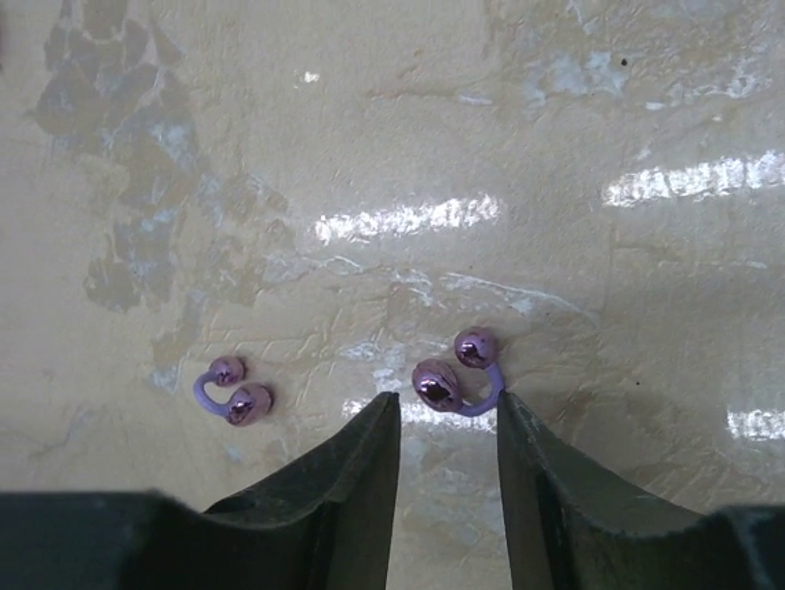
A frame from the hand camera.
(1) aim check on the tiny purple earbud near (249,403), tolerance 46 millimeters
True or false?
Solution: false
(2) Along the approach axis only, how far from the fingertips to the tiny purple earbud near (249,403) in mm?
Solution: approximately 29 millimeters
